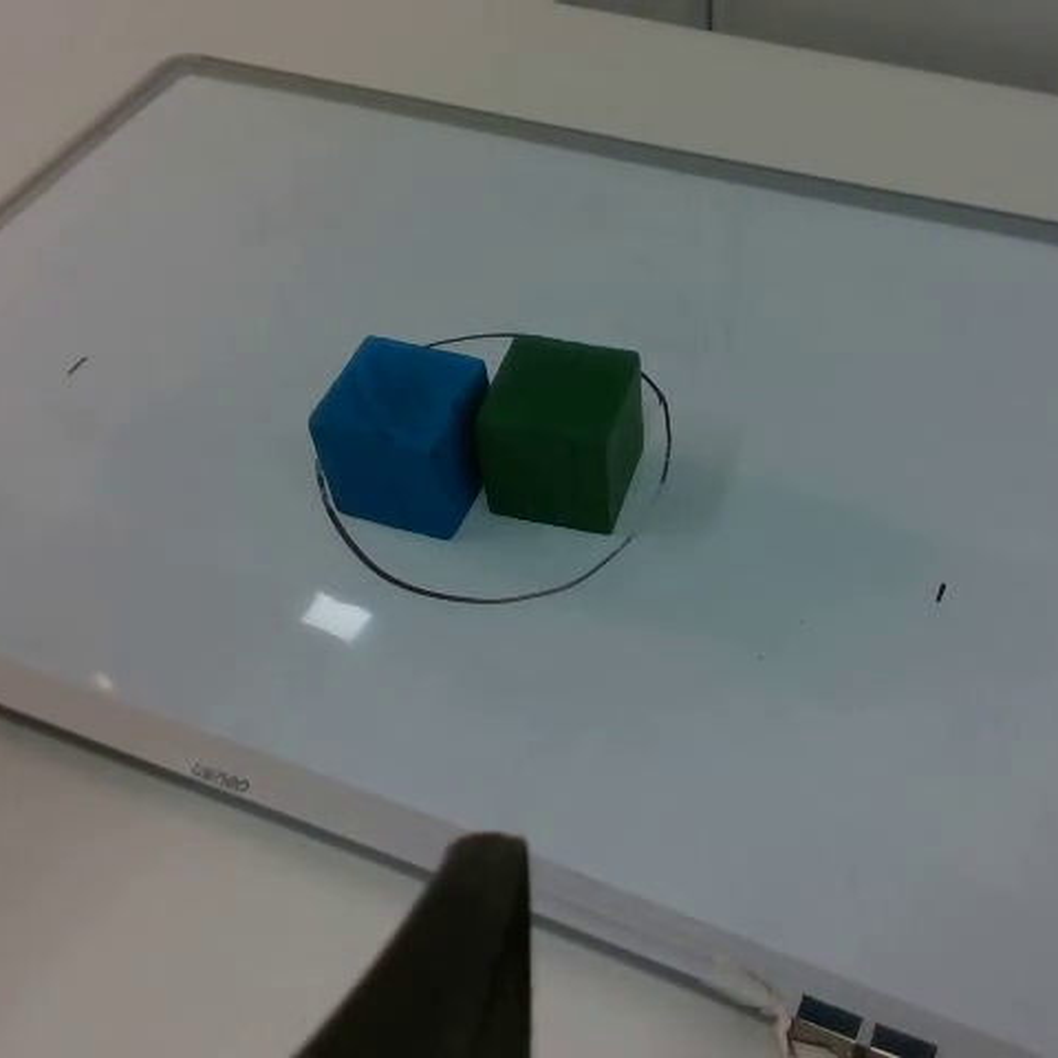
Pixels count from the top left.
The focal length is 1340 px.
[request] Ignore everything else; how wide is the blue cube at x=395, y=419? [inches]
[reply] 2.3 inches
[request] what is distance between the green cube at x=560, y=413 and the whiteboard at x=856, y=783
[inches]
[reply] 6.3 inches
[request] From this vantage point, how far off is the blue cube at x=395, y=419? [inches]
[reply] 18.6 inches
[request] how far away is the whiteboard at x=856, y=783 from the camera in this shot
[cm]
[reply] 42.7 centimeters
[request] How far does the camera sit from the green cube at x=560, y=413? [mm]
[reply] 468 millimeters
